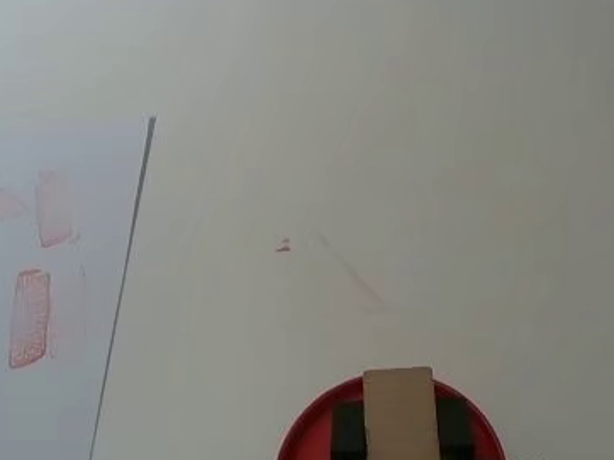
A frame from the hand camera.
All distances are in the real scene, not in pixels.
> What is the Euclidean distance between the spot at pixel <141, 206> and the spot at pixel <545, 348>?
0.16 m.
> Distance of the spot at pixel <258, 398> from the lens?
0.22 m.
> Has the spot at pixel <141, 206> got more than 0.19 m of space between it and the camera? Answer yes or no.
Yes.
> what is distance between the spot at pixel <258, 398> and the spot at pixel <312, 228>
0.07 m.
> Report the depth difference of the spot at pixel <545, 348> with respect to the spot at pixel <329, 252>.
-0.04 m.
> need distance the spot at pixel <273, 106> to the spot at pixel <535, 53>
0.12 m.
